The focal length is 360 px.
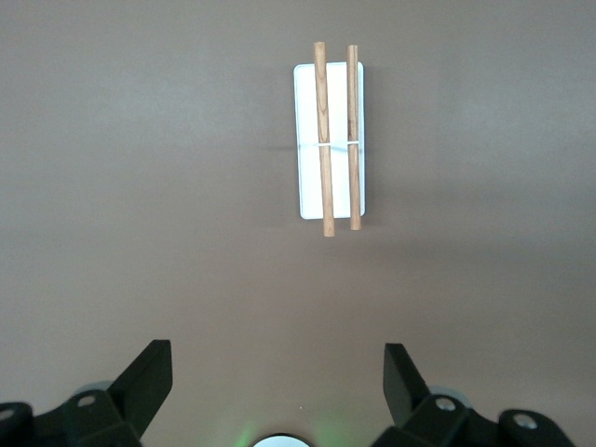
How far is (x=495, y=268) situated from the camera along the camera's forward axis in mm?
618

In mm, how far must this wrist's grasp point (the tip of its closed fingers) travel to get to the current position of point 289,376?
552

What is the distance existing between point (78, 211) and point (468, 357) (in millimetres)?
736

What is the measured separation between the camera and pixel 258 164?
589mm

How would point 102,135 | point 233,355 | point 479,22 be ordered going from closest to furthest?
point 479,22 → point 102,135 → point 233,355

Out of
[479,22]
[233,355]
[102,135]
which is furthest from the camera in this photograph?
[233,355]

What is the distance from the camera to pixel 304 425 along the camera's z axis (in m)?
0.694

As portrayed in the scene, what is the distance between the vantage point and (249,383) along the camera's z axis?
67.7 cm

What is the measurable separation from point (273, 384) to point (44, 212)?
507 mm

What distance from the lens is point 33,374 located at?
2.234 ft

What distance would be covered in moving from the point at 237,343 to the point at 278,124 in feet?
1.293

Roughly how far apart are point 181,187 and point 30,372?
47.1cm

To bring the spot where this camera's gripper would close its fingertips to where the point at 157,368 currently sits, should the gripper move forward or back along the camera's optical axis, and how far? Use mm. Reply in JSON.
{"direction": "back", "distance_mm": 28}

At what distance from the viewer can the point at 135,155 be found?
0.589 m

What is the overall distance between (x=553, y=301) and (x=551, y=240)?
0.111m

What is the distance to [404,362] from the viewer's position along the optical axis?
13.1 centimetres

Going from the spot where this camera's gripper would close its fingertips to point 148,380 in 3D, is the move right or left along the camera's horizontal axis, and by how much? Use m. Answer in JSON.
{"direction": "left", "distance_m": 0.044}

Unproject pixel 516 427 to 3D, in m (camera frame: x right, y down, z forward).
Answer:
(0.056, 0.052, 0.094)

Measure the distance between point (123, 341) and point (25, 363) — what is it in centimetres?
19.8

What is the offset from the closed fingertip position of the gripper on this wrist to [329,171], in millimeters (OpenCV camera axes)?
(46, -133, 296)

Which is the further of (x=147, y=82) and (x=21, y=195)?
(x=21, y=195)

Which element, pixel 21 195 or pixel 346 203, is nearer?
pixel 346 203

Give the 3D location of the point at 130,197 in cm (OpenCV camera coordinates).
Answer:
(-28.6, -5.0, 60.5)

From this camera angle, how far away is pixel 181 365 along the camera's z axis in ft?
2.203

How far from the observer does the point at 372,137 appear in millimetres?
576

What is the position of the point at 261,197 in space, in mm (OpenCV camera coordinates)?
(-66, -49, 601)
